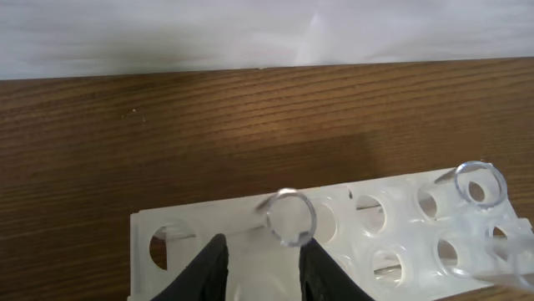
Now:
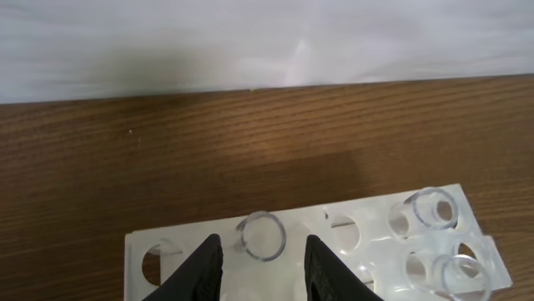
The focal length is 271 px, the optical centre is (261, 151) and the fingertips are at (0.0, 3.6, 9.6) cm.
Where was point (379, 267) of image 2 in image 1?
[408, 250]
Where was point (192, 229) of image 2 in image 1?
[205, 208]
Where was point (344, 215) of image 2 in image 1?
[368, 195]
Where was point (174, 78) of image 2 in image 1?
[179, 54]
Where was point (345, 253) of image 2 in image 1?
[371, 236]
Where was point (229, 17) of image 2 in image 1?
out of view
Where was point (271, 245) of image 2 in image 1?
[296, 227]
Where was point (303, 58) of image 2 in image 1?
[316, 36]
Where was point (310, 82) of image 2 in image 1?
[322, 61]
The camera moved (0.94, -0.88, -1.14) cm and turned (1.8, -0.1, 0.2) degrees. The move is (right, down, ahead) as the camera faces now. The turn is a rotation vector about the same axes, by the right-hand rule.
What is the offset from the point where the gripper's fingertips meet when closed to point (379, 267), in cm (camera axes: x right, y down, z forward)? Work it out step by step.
Match in image 1: (408, 250)
Lens distortion: small
With the camera's turn undone = (408, 250) rotated by (-1.8, 0.1, -0.2) degrees = (411, 259)
Disparity in x = 411 - 379 = 32 px
Pixels from centre = 411 - 261 = 150 px
Depth = (focal length * move right - pixels from centre * move ahead) / disparity = (271 * 0.94 - 150 * (-1.14)) / 32 = (254.74 - (-171)) / 32 = 425.74 / 32 = 13.3 cm
Right of the camera = (x - centre x) * depth / focal length = (379 - 261) * 13.3 / 271 = 5.8 cm
Down from the camera = (y - centre y) * depth / focal length = (267 - 151) * 13.3 / 271 = 5.7 cm
Offset = (right, down, depth) - fingertips = (5.8, 5.7, 13.3) - (0.0, 3.6, 9.6) = (5.8, 2.1, 3.7) cm
Between the fingers? no
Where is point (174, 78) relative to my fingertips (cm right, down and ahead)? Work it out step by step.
Match in image 1: (179, 54)
Lens distortion: small
With the camera's turn undone = (179, 54) rotated by (-1.8, 0.1, -0.2) degrees = (180, 64)
Disparity in y = 64 - 78 = -14 px
Pixels from centre = 64 - 151 = -87 px
Depth = (focal length * move down - pixels from centre * move ahead) / disparity = (271 * (-0.88) - (-87) * (-1.14)) / (-14) = (-238.48 - 99.18) / (-14) = -337.66 / (-14) = 24.1 cm
Right of the camera = (x - centre x) * depth / focal length = (174 - 261) * 24.1 / 271 = -7.7 cm
Down from the camera = (y - centre y) * depth / focal length = (78 - 151) * 24.1 / 271 = -6.5 cm
Offset = (right, down, depth) - fingertips = (-7.7, -6.5, 24.1) - (0.0, 3.6, 9.6) = (-7.7, -10.1, 14.5) cm
Between the fingers? no
